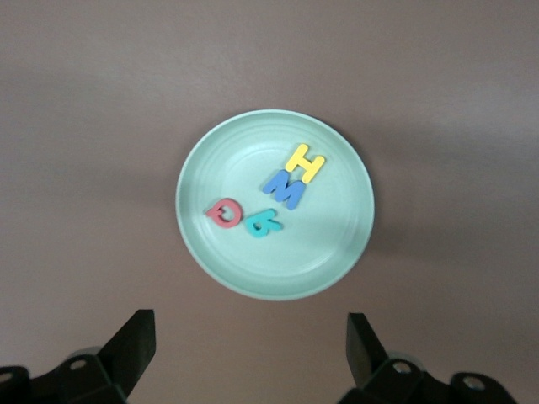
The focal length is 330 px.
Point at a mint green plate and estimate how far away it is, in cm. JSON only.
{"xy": [289, 264], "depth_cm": 36.4}
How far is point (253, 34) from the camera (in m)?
0.310
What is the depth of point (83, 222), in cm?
38.7
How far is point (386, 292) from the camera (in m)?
0.368
